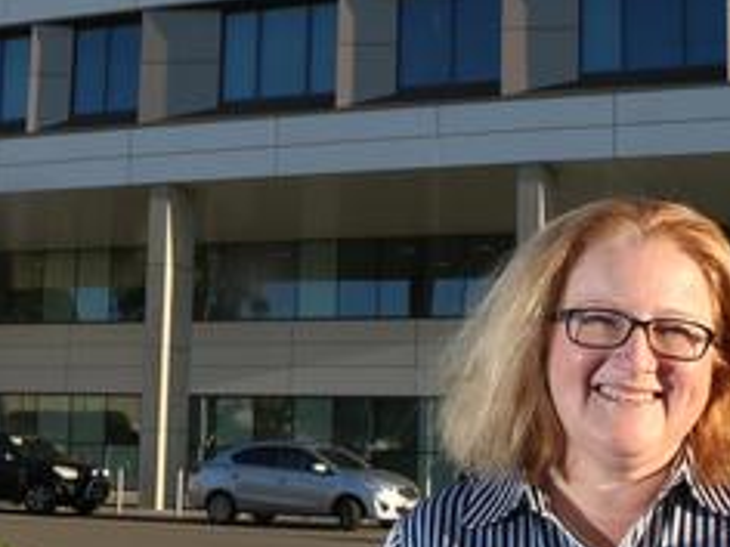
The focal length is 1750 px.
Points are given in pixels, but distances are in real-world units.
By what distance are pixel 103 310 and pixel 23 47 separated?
26.7 feet

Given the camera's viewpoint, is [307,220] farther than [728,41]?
Yes

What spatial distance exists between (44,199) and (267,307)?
20.5ft

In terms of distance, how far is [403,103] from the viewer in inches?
1276

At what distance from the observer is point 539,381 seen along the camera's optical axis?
106 inches

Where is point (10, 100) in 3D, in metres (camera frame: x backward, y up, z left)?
(-37.15, 3.69, 7.53)

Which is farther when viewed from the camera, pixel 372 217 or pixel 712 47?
pixel 372 217

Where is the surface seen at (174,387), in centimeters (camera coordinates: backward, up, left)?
(-3593, -234, 389)

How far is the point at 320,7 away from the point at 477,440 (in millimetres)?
31620

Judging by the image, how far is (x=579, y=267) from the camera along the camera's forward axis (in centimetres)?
263

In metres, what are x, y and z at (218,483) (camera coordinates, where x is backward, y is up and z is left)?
(-31.81, -3.80, 2.66)

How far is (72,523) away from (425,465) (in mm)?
9806

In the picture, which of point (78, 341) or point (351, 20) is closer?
point (351, 20)

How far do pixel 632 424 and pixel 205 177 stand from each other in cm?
3205

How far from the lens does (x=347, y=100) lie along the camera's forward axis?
32938 millimetres

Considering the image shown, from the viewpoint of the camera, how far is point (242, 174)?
33.9 meters

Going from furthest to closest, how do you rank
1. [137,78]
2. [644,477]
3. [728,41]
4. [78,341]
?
[78,341], [137,78], [728,41], [644,477]

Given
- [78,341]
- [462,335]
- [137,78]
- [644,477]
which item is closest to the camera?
[644,477]

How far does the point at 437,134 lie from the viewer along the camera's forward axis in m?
31.8

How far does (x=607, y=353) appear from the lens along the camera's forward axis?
8.46 feet

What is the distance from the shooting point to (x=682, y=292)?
2.60 m

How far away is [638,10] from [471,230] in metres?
9.17

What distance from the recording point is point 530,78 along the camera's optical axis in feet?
103
